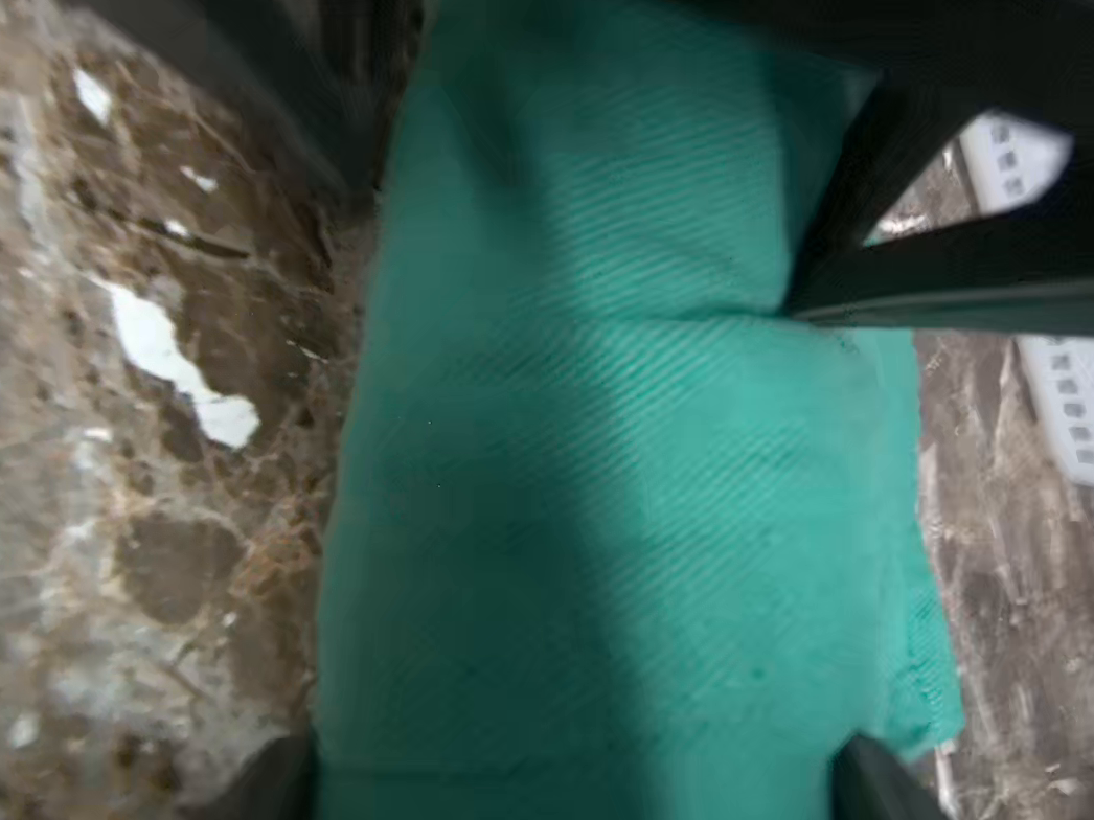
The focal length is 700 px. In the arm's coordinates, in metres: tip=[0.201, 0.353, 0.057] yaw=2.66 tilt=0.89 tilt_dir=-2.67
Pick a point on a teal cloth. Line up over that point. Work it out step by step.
Teal cloth: at (633, 609)
Where the gripper would land: (567, 757)
Offset right in the picture ~ -0.008 m, after correcting for the viewing angle (in raw pixels, the point is right of the landing spot)
Offset up in the picture ~ 0.020 m
Picture right, in the arm's axes = (cos(yaw), sin(yaw)) = (cos(2.66), sin(2.66)) = (-0.886, 0.463)
Picture up, in the arm's axes = (-sin(yaw), cos(yaw)) = (-0.463, -0.886)
Move = offset right * picture right + offset up * picture up = -0.008 * (-0.886, 0.463) + 0.020 * (-0.463, -0.886) = (-0.002, -0.021) m
Goal = tip + move = (0.201, 0.353) + (-0.002, -0.021) = (0.199, 0.332) m
Distance to move = sqrt((-0.002)**2 + (-0.021)**2) = 0.021 m
Lined up before the move (within 0.02 m)? 0.021 >= 0.02, so no
